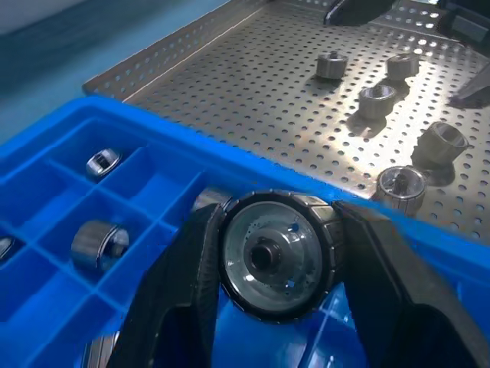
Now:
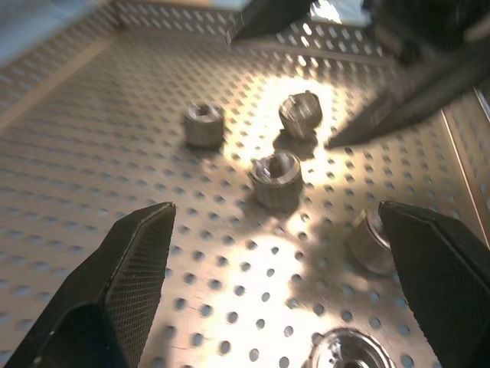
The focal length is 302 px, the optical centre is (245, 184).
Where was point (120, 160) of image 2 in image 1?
[271, 80]
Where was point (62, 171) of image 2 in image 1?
[235, 81]
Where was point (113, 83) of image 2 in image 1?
[265, 35]
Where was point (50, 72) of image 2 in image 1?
[228, 22]
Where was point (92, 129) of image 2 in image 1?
[252, 61]
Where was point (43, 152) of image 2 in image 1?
[222, 70]
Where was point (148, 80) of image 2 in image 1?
[289, 36]
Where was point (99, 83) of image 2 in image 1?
[255, 34]
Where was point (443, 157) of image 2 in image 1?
out of view
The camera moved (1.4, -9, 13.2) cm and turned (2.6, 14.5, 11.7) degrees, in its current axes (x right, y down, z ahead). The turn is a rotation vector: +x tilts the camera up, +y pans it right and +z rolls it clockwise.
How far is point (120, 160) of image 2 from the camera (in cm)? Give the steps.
Match in image 1: (271, 80)
Lens distortion: small
Corrected for the turn = (271, 80) rotated by (-2.6, -14.5, -11.7) degrees = (174, 98)
Shift in y = 98 - 160 = -62 px
Pixels from centre = 98 - 184 = -86 px
Depth = (focal length · move down - pixels from centre · move ahead) / shift = (302 · (-9) - (-86) · 13.2) / (-62) = (-2718 - (-1135.2)) / (-62) = -1582.8 / (-62) = 25.5 cm
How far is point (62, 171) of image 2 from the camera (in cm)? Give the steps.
Match in image 1: (235, 81)
Lens distortion: small
Corrected for the turn = (235, 81) rotated by (-2.6, -14.5, -11.7) degrees = (137, 104)
Shift in x = 137 - 62 = 75 px
Pixels from centre = 137 - 245 = -108 px
Depth = (focal length · move right - pixels from centre · move ahead) / shift = (302 · 1.4 - (-108) · 13.2) / 75 = (422.8 - (-1425.6)) / 75 = 1848.4 / 75 = 24.6 cm
